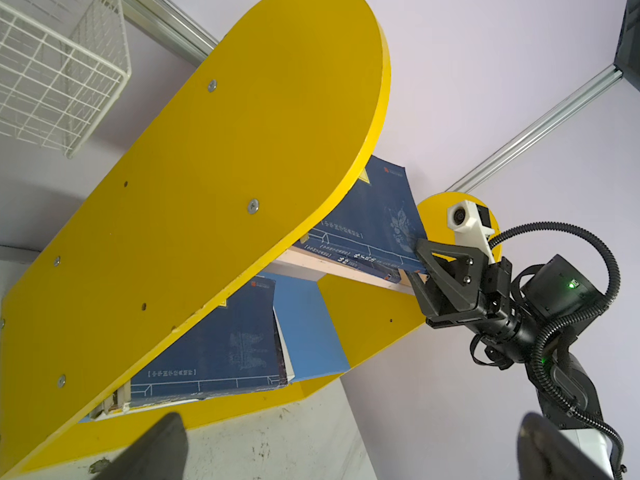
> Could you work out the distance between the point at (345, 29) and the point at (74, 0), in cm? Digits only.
26.9
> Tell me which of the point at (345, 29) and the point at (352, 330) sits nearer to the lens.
point at (345, 29)
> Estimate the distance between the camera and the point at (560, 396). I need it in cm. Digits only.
34.2
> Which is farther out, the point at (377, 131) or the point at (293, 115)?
point at (293, 115)
